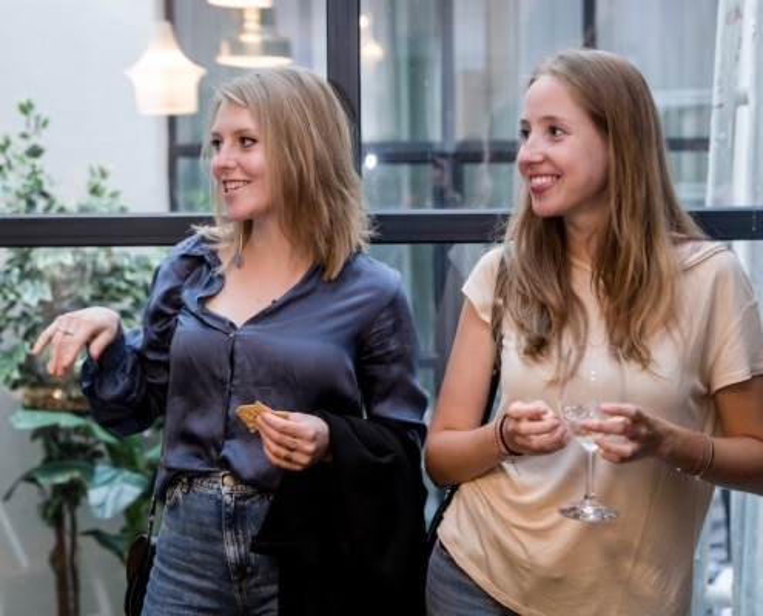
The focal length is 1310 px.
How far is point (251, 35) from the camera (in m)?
2.832
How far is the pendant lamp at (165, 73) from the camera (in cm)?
286.7
